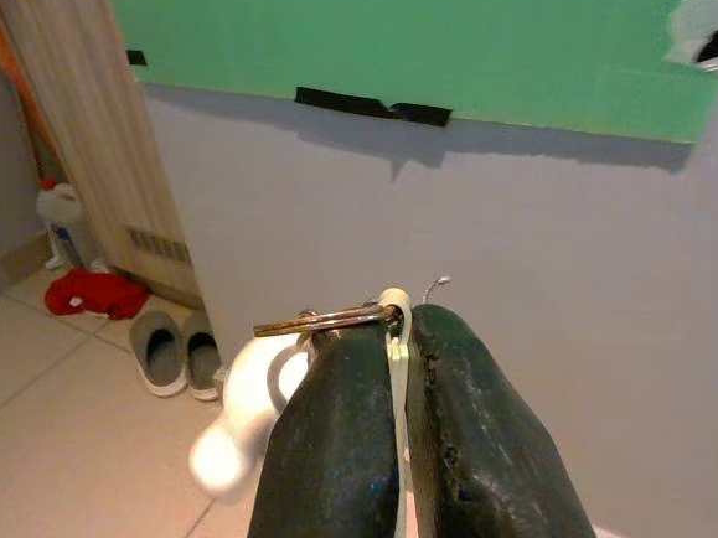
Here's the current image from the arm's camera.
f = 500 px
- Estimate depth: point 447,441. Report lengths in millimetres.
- 61 millimetres
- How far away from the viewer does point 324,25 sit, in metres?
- 0.456 metres
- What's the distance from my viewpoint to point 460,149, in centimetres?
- 47.0 centimetres
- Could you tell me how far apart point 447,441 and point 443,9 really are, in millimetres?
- 415 millimetres
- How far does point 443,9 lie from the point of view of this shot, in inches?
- 15.9 inches
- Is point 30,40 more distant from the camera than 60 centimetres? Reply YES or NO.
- YES
